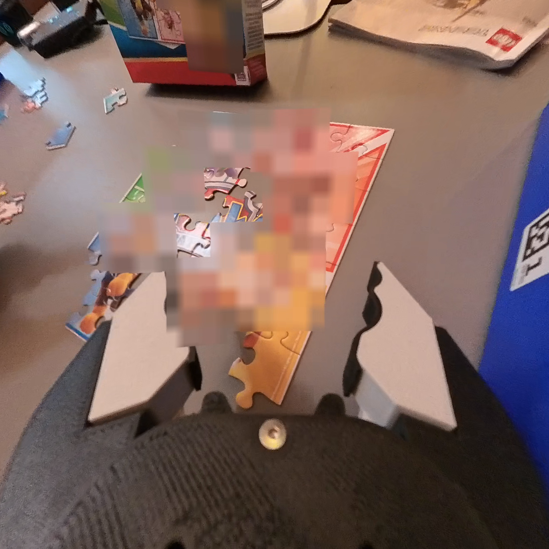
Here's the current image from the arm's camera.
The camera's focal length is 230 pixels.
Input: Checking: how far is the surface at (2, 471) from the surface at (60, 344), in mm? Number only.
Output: 89
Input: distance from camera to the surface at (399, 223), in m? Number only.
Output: 0.163
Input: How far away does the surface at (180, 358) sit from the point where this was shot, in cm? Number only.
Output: 7.0
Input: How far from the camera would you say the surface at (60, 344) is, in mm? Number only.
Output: 195
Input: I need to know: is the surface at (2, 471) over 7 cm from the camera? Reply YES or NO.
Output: YES
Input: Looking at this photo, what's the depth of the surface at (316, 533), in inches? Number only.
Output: 1.5
